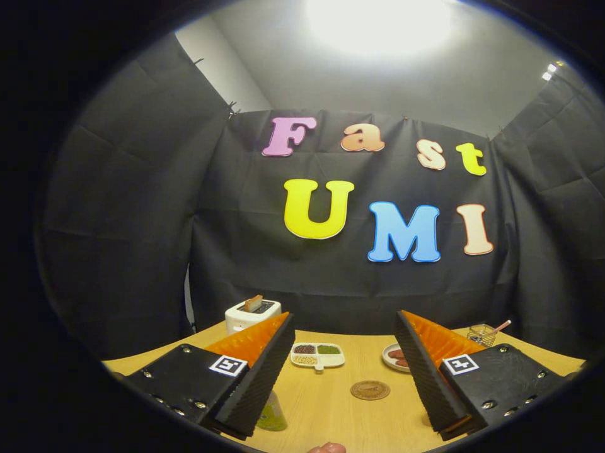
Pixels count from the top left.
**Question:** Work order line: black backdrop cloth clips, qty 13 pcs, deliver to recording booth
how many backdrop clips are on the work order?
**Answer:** The work order lists 13 pcs.

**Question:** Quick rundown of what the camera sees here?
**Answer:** A two-jaw gripper with orange inner parts and black-and-white markers reaches over a light wooden table. On the table are a white toaster, a divided tray of food, a plate, a round brown coaster-like disc and a glass container. Black cloth hangs behind it with big colourful letters on it.

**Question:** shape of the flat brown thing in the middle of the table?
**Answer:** Round, like a disc

**Question:** how far away is point <317, 201> from the camera in this shot
Answer in millimetres. Digits only.
**Answer:** 920

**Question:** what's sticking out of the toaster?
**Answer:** A piece of what looks like bread is in the top of the toaster.

**Question:** the depth at point <251, 216>? Answer in millimetres. Digits only.
**Answer:** 943

